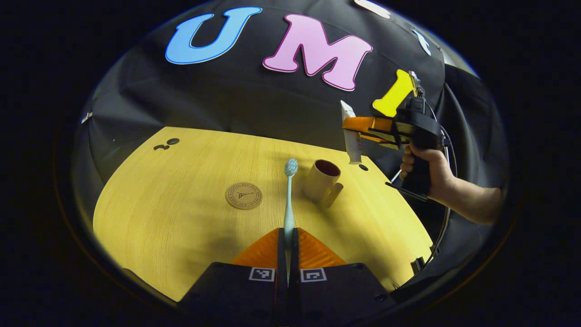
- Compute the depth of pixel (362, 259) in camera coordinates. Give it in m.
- about 0.232 m
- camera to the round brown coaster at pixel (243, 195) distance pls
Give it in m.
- about 0.324 m
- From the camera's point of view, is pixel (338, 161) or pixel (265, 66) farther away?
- pixel (338, 161)
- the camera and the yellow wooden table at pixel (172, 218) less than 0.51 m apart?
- yes
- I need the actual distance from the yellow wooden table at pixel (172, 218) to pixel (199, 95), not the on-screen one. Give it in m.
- about 0.468 m
